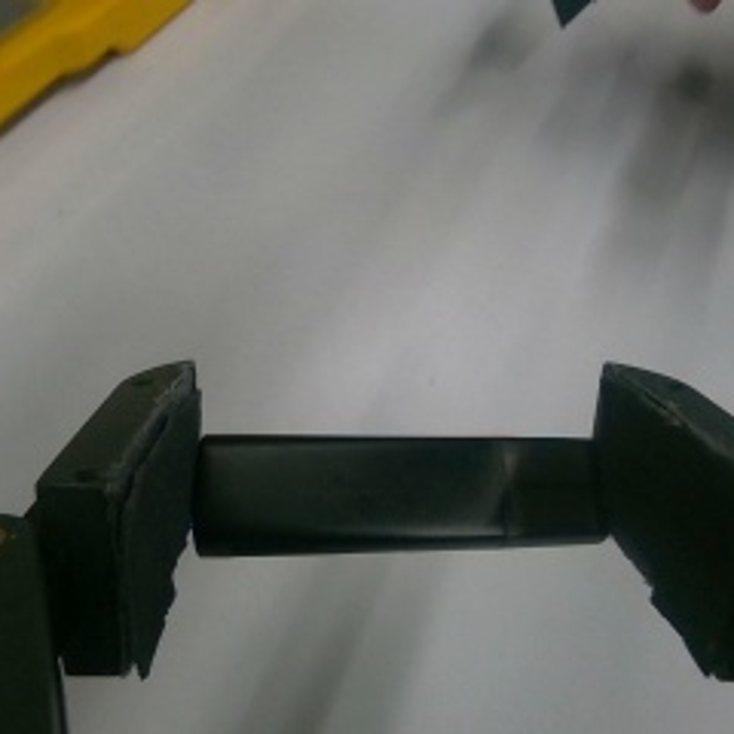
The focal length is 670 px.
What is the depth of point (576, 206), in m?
0.245
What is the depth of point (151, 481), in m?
0.073
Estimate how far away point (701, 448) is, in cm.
7.3
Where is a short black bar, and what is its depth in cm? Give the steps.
Position in the image: (380, 493)
Edge pixels: (194, 495), (600, 495)
Apparent size = 600 - 194 = 406 px
Real size ≈ 5.3 cm
Distance from the camera = focal length × real size / apparent size = 670 × 5.3 / 406 = 8.7 cm
